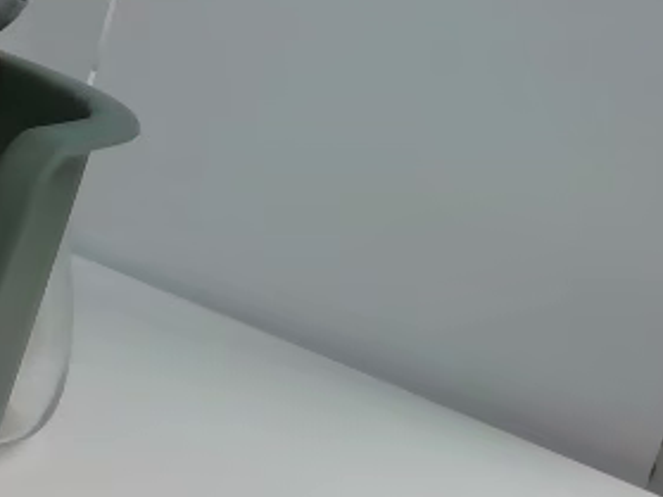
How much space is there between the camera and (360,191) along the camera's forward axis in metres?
0.843

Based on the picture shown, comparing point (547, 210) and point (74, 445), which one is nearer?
point (74, 445)

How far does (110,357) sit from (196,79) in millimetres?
202

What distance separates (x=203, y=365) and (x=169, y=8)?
0.730ft

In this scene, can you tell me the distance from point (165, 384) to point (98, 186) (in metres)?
0.201

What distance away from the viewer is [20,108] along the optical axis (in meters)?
0.308

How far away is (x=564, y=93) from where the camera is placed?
2.665ft

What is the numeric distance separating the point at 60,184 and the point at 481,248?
599 mm

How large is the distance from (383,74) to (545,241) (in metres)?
0.131

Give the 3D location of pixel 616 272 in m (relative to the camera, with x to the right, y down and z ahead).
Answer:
(0.159, 0.013, 0.825)

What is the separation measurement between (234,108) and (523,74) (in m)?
0.169

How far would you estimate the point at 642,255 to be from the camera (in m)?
0.821

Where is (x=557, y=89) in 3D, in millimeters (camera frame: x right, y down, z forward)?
(126, -89, 813)

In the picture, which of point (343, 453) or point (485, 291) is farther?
point (485, 291)

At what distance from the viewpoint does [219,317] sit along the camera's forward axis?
0.848 m

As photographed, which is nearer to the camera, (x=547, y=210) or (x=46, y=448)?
(x=46, y=448)

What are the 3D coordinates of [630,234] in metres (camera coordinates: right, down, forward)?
(0.166, -0.008, 0.820)

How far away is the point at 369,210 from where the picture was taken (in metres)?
0.844

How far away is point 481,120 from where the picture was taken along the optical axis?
2.700 feet

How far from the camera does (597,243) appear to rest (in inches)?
32.44

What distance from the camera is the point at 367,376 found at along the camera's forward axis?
0.832 meters
